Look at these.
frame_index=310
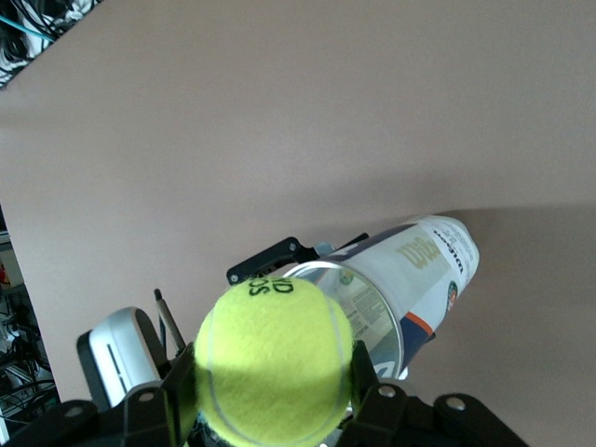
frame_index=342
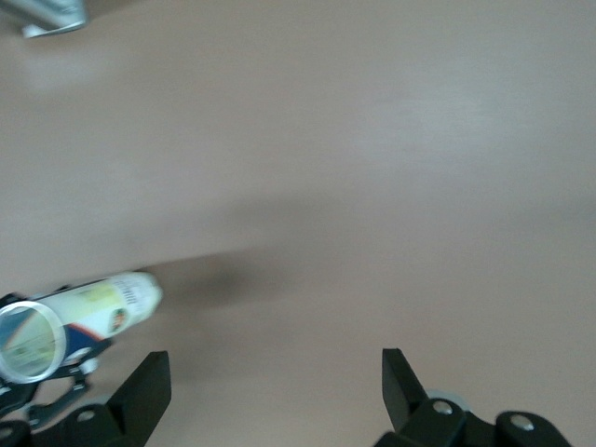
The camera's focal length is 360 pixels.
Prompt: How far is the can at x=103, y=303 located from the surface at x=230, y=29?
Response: 37.4 centimeters

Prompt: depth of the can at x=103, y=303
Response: 39.3 centimeters

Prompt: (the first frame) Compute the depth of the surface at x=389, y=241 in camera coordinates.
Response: 22.2 centimeters

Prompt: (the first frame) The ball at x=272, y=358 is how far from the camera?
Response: 12.1 centimeters

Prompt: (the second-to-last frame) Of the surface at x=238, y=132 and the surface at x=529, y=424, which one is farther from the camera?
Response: The surface at x=238, y=132

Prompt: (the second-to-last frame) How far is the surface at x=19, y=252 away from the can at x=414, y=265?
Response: 121.8 centimeters

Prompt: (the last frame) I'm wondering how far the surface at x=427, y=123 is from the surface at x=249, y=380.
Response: 45.0 centimeters

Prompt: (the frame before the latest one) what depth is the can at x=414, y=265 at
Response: 20.9 centimeters

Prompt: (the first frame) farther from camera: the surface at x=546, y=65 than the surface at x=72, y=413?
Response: Yes

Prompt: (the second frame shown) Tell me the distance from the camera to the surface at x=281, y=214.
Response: 50.4 centimeters

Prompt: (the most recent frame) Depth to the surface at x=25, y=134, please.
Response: 52.9 centimeters

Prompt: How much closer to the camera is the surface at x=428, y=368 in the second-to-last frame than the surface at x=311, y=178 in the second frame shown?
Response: 11.1 centimeters

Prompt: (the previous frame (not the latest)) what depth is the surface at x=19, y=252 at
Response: 104.1 centimeters

